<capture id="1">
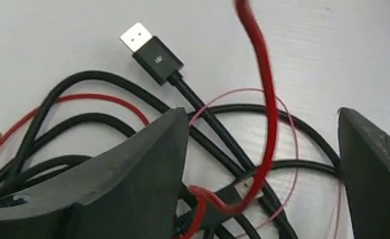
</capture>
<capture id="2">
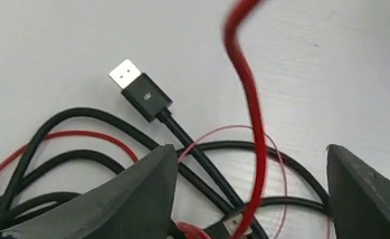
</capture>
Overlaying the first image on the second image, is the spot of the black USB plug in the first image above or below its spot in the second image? Above
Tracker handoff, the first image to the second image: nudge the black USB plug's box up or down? Down
